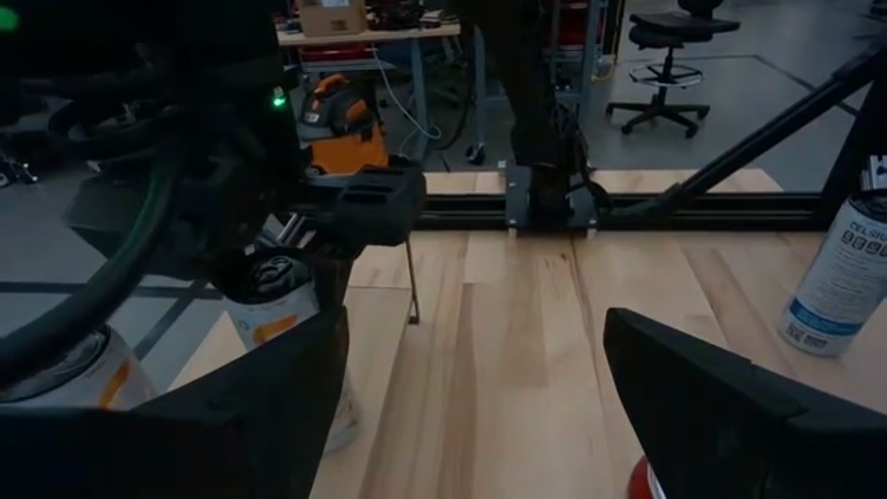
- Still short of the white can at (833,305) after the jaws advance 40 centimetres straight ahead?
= no
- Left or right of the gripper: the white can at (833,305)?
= right
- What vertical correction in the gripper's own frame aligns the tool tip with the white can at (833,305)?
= down: 12.1 centimetres
